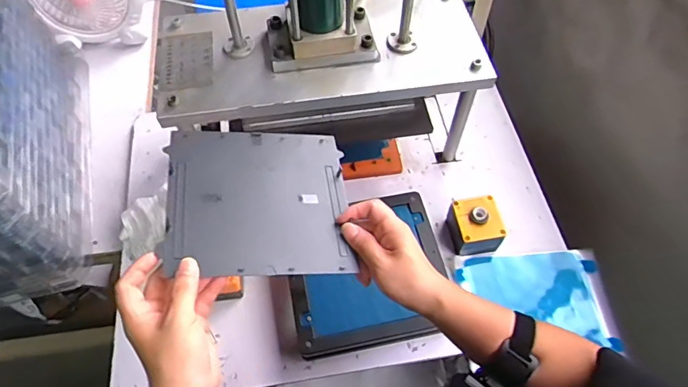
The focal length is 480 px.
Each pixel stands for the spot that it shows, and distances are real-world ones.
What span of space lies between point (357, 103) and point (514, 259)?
1.205ft

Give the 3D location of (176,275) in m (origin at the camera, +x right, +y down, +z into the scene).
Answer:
(-0.147, 0.071, 0.415)

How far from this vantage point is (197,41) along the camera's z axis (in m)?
0.73

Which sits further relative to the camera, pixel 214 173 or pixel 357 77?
pixel 357 77

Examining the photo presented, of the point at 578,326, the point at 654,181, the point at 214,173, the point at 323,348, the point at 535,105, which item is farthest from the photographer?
the point at 535,105

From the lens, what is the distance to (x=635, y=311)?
90.1cm

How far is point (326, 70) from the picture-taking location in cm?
70.3

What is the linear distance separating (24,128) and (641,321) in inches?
44.08

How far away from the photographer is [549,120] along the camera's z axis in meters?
1.01

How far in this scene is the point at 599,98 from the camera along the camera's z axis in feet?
3.08

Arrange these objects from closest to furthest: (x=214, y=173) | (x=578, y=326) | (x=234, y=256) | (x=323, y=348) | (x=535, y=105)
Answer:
(x=234, y=256) → (x=214, y=173) → (x=323, y=348) → (x=578, y=326) → (x=535, y=105)

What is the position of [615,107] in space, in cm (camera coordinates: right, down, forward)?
(52.5, -16.5, 91.7)

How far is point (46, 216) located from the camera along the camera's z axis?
712 millimetres

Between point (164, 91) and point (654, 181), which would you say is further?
point (654, 181)

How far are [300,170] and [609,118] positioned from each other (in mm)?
713

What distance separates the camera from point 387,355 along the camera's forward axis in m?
0.72

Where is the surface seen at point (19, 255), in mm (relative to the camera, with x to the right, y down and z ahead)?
(-483, 92, 707)

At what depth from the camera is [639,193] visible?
0.87 metres

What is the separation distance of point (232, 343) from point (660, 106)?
0.83 metres

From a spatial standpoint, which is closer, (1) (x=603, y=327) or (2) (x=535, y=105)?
(1) (x=603, y=327)

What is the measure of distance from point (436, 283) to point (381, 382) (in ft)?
2.18

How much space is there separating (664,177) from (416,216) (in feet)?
1.45

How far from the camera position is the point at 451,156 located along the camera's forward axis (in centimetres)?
89.5
